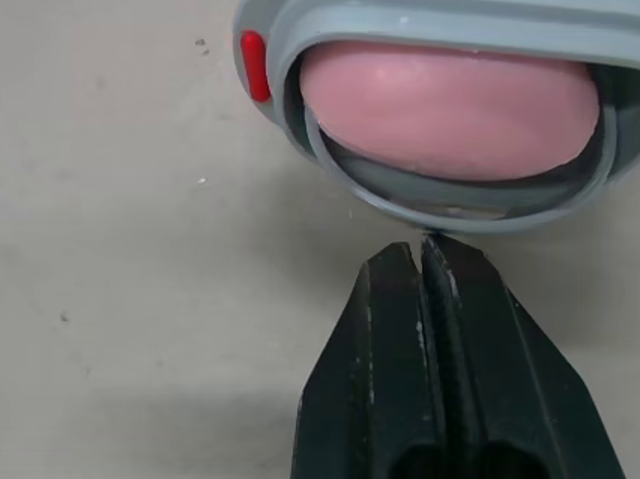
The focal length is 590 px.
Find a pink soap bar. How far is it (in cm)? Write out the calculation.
Pixel: (433, 111)
Edge pixels: (306, 101), (595, 127)
Span in the image = √((595 - 306)² + (127 - 101)²) = 290 px
True span ≈ 4.3 cm
Distance from the camera = focal length × true span / span in the image = 590 × 4.3 / 290 = 8.7 cm
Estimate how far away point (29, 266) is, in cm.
11.4
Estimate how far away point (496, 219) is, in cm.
9.4
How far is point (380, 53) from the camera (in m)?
0.08
